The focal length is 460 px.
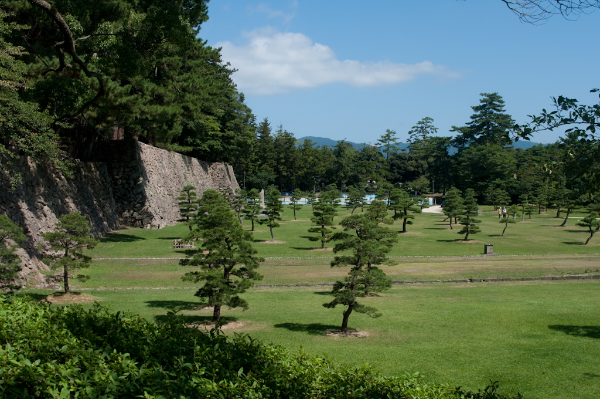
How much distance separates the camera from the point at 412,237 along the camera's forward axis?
3206cm

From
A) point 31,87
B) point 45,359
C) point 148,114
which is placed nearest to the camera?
point 45,359

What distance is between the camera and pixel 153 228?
26.7 m

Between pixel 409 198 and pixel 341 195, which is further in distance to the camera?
pixel 341 195

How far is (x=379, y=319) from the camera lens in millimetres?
11812

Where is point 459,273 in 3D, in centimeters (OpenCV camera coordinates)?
(649, 301, 1873)

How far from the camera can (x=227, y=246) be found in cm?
1109

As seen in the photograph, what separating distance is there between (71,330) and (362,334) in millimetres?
7805

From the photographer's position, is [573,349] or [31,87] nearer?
[573,349]

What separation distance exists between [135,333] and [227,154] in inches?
1697

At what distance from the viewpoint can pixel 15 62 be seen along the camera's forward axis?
1264 centimetres

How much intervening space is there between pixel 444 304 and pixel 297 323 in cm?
478

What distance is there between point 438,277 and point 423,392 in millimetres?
15259

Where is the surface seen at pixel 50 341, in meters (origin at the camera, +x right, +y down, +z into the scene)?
(-1.77, 1.00, 3.27)

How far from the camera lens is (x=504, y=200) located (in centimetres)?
4553

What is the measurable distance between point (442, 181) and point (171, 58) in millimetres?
56008

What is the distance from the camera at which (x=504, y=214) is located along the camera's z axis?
3488cm

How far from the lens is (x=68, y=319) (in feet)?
12.5

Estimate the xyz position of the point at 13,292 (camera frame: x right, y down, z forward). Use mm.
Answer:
(-5572, 1804, 8961)

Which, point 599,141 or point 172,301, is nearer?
point 599,141

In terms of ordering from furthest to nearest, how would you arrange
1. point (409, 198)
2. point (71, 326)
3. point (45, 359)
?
1. point (409, 198)
2. point (71, 326)
3. point (45, 359)

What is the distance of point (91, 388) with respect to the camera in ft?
9.00

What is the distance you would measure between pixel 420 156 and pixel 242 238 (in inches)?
2739
